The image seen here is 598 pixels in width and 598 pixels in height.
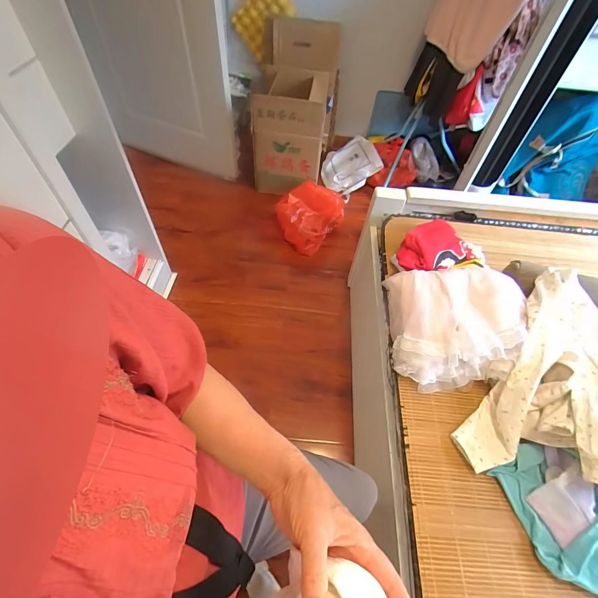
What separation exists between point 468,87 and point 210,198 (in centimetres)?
128.7

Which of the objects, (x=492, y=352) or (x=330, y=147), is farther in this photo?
(x=330, y=147)

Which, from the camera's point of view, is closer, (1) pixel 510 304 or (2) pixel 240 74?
(1) pixel 510 304

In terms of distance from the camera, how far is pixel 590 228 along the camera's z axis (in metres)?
1.04

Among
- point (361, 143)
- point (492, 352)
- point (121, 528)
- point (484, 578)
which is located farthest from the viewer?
point (361, 143)

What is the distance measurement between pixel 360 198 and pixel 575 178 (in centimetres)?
100.5

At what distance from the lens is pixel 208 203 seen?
5.495 ft

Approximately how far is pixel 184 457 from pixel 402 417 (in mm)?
516

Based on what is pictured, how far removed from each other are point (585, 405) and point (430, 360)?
0.882ft

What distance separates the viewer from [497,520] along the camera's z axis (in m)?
0.58

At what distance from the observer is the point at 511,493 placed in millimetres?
599

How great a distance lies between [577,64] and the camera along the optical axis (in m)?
1.19

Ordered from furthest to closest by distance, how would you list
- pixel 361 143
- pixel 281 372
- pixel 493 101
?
pixel 361 143
pixel 493 101
pixel 281 372

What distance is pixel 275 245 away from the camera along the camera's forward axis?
1.51m

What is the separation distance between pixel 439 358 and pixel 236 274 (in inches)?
38.44

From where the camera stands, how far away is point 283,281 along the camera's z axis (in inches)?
54.32

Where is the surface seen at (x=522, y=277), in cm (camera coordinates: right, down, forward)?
(58.2, -5.7, 83.5)

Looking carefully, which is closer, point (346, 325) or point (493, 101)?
point (346, 325)

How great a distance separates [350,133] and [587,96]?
1275 millimetres

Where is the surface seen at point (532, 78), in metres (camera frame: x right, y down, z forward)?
(0.803, -0.759, 1.101)

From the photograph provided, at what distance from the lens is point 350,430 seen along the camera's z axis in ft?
3.41

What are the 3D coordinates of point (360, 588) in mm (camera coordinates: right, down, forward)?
(53, 248, 275)

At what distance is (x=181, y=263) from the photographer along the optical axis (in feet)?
4.82
